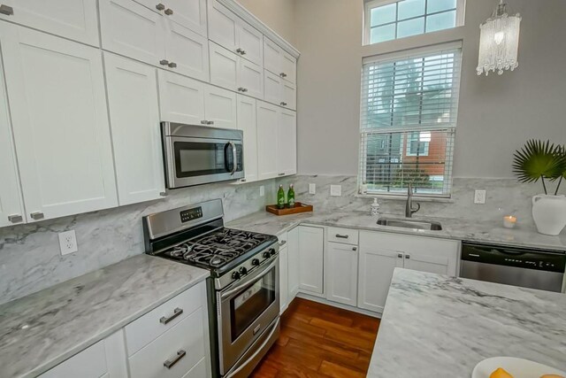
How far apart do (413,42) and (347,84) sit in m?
0.75

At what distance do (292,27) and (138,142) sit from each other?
2603mm

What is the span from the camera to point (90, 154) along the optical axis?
4.18 ft

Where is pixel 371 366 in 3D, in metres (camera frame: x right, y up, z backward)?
(0.26, -0.52, -0.77)

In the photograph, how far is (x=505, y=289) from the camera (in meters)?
1.21

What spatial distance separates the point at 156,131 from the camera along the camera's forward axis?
5.22ft

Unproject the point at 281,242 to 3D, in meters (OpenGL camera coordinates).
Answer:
(-0.01, -0.48, -2.38)

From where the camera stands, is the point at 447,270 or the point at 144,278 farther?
the point at 447,270

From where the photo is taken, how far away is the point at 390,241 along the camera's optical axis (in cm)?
240

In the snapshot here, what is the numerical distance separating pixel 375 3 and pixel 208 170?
267 cm

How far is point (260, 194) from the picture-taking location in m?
3.11

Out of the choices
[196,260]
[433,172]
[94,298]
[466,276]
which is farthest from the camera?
[433,172]

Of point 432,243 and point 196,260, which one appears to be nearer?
point 196,260

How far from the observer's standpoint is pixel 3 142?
1.00 metres

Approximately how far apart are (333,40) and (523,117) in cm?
203

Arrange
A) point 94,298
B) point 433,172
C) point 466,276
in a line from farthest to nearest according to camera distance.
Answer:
point 433,172 → point 466,276 → point 94,298

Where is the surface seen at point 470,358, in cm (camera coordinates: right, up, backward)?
(57, -52, -80)

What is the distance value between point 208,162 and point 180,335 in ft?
3.64

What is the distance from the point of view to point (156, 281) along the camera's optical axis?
1393 mm

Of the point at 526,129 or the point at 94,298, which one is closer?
the point at 94,298

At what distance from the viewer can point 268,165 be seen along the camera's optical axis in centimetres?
275

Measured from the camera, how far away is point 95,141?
1.29 m

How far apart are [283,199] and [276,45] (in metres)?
1.69
